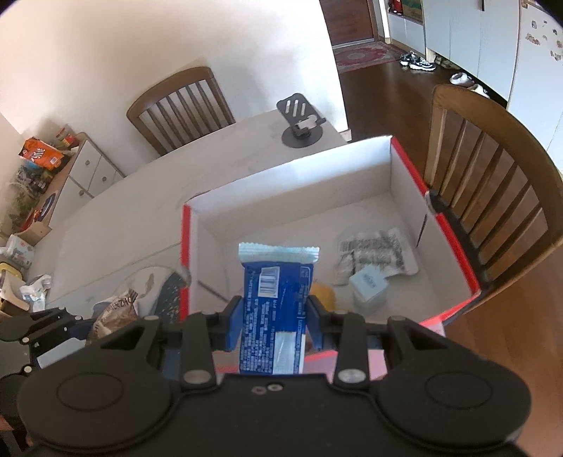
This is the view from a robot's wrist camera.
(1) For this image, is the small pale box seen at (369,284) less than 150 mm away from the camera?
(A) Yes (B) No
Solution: (B) No
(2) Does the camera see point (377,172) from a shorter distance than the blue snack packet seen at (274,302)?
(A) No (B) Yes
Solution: (A) No
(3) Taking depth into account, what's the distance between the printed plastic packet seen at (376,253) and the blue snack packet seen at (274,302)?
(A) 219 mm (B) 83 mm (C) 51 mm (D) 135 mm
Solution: (A) 219 mm
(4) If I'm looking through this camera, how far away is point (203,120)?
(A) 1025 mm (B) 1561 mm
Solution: (A) 1025 mm
